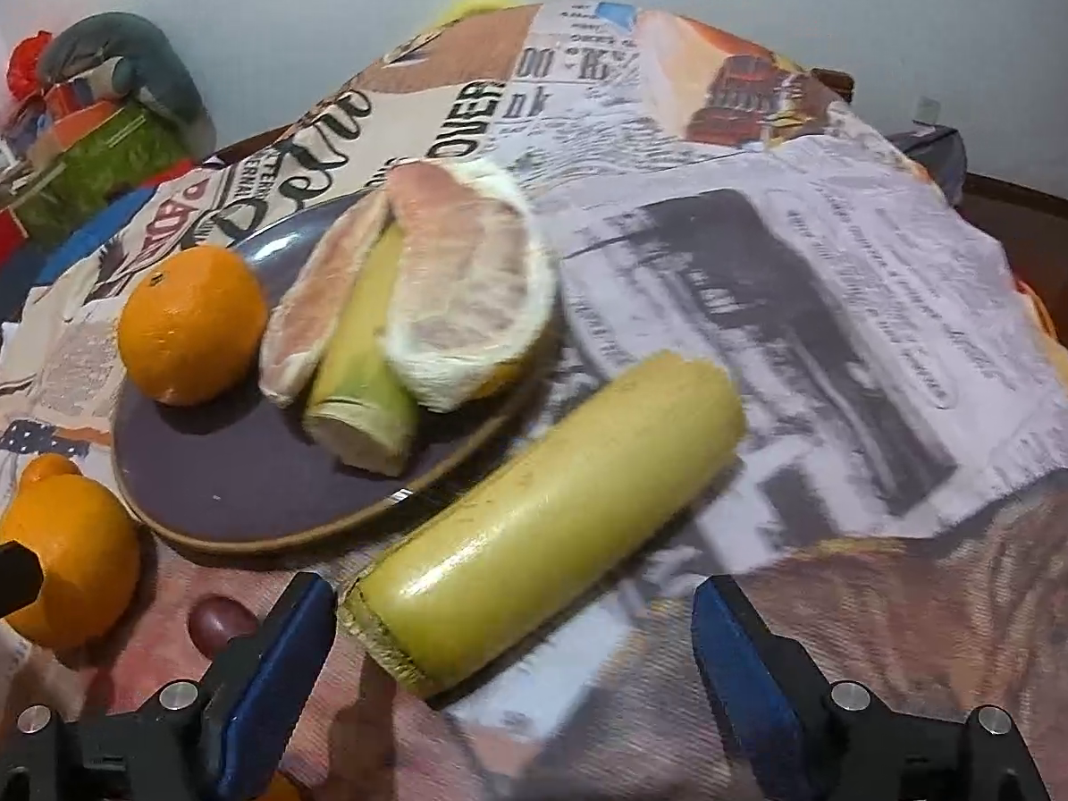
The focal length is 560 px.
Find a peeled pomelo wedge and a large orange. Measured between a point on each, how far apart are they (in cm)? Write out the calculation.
Peeled pomelo wedge: at (475, 289), depth ≈ 16.2 cm
Large orange: at (192, 321), depth ≈ 17.0 cm
Gap in the image plane ≈ 10.2 cm
Depth gap = 17.0 - 16.2 = 0.8 cm
Total distance = sqrt(gap in the image plane^2 + depth gap^2) = sqrt(10.2^2 + 0.8^2) = 10.2 cm
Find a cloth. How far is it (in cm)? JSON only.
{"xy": [931, 507], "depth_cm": 14.3}
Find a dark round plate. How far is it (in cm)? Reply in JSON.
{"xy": [226, 475], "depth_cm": 17.9}
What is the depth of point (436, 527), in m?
0.119
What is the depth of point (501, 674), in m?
0.124
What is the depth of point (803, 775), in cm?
5.7
